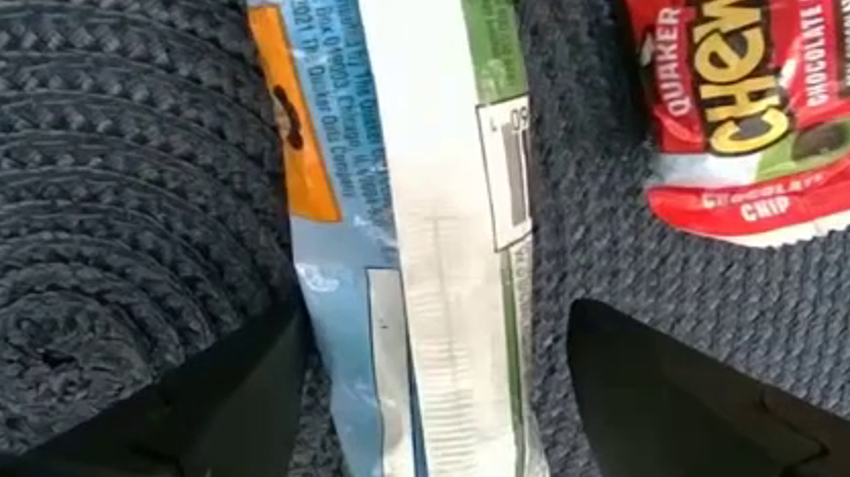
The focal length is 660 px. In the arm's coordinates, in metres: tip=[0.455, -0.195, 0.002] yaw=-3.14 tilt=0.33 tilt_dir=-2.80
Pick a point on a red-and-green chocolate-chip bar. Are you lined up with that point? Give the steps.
Red-and-green chocolate-chip bar: at (773, 49)
Spot straight below the gripper: (441, 332)
Gap right in the image ≈ 0.047 m
Gap up in the image ≈ 0.046 m
Image right, in the arm's axes = (cos(yaw), sin(yaw)) = (cos(-3.14), sin(-3.14)) = (-1.000, -0.002)
Image up, in the arm's axes = (-sin(yaw), cos(yaw)) = (0.002, -1.000)
Move = gap right × image right + gap up × image up = 0.047 × (-1.000, -0.002) + 0.046 × (0.002, -1.000) = (-0.047, -0.046) m
New position = tip + move = (0.455, -0.195) + (-0.047, -0.046) = (0.408, -0.241) m
Length of the move = √((-0.047)² + (-0.046)²) = 0.066 m
Lined up (within 0.02 m)? 0.066 ≥ 0.02, so no
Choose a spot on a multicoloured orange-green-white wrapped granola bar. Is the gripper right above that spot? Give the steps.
Multicoloured orange-green-white wrapped granola bar: at (406, 233)
Spot straight below the gripper: (441, 332)
Gap right in the image ≈ -0.012 m
Gap up in the image ≈ 0.022 m
Image right, in the arm's axes = (cos(yaw), sin(yaw)) = (cos(-3.14), sin(-3.14)) = (-1.000, -0.002)
Image up, in the arm's axes = (-sin(yaw), cos(yaw)) = (0.002, -1.000)
Move = gap right × image right + gap up × image up = -0.012 × (-1.000, -0.002) + 0.022 × (0.002, -1.000) = (0.012, -0.022) m
New position = tip + move = (0.455, -0.195) + (0.012, -0.022) = (0.467, -0.217) m
Length of the move = √(0.012² + (-0.022)²) = 0.025 m
Lined up (within 0.02 m)? 0.025 ≥ 0.02, so no
